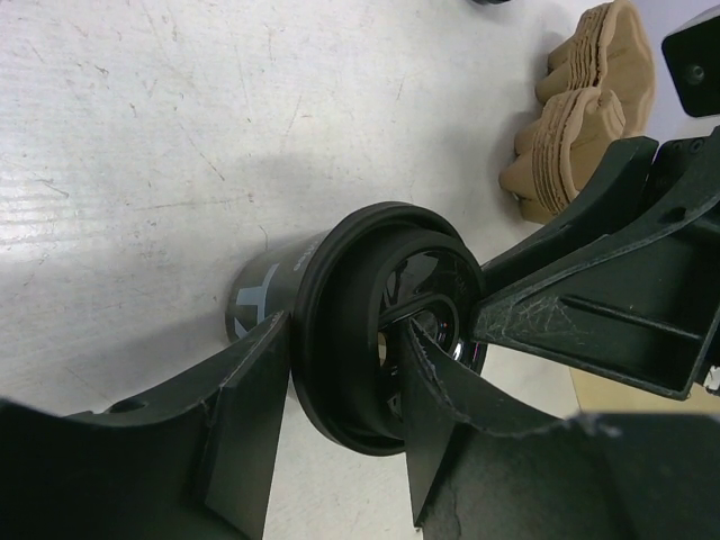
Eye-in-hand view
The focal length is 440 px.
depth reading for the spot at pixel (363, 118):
26.9 cm.
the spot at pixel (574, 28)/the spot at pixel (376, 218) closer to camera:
The spot at pixel (376, 218).
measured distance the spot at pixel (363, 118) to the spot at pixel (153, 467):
24.8 cm.
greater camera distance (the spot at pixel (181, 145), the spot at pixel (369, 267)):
The spot at pixel (181, 145).
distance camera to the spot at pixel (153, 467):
5.3 cm.
